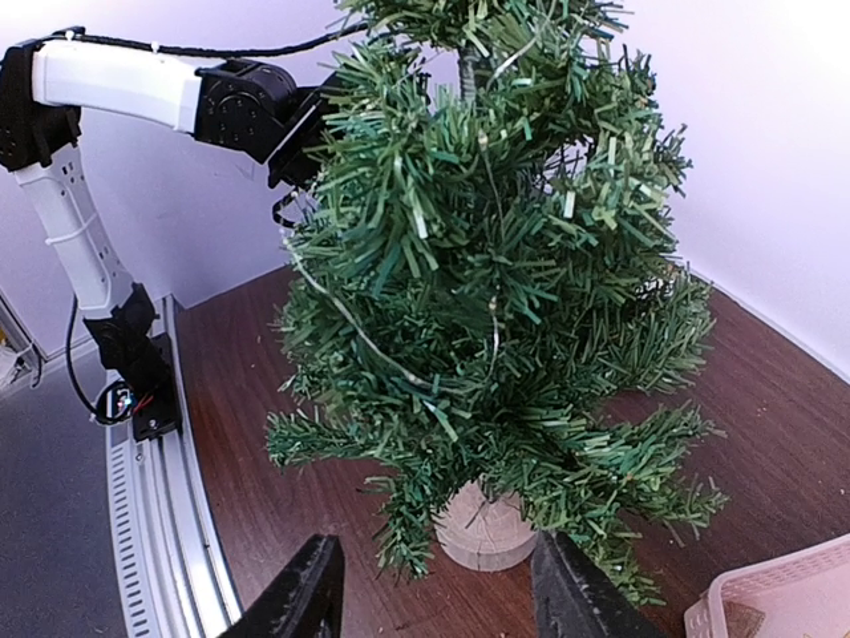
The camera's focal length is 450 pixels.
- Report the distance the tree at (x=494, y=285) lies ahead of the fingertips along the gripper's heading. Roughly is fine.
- 6 centimetres in the pointing direction.
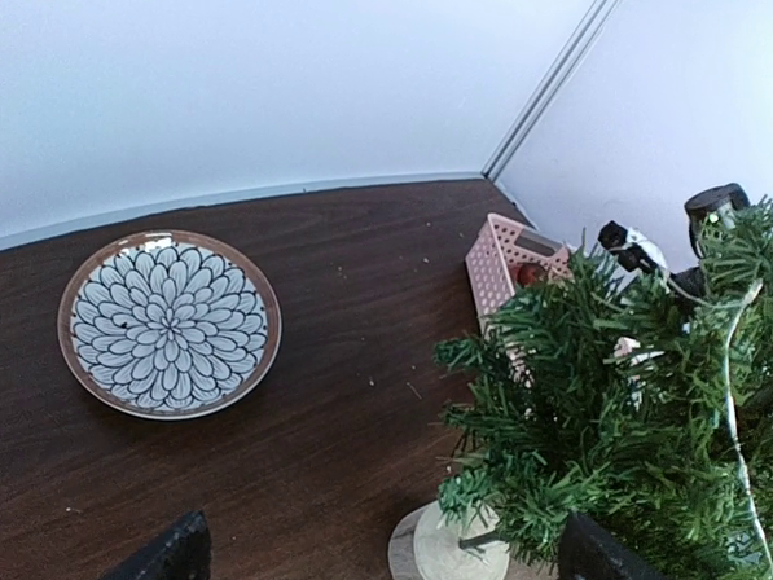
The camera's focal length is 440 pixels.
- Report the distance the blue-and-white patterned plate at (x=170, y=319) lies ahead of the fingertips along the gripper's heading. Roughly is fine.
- 28 centimetres in the pointing direction.
